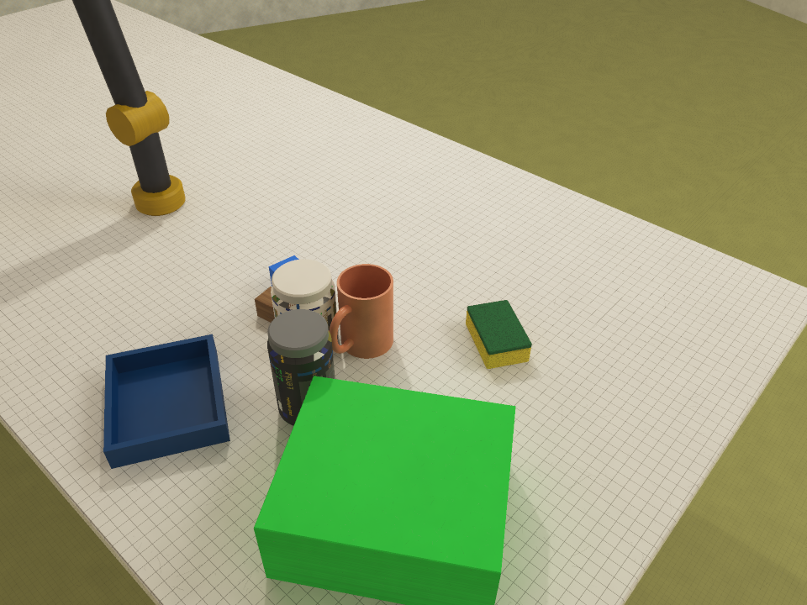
So how far is the jar at x=298, y=357 from the tray at x=163, y=401? No need to be exact.
roughly 21 centimeters
Does the mug at x=364, y=314 appear closer to the camera than the jar at x=298, y=357 in this picture? Reply YES or NO.
NO
Does the surface at x=418, y=516 or the tray at x=163, y=401 sit farther from the camera?
the tray at x=163, y=401
Estimate how far from the lens the sponge at x=498, y=334 is. No need to be exact.
roughly 85 centimeters
Given the surface at x=567, y=2 and the surface at x=224, y=410, return the one farther from the camera.
the surface at x=567, y=2
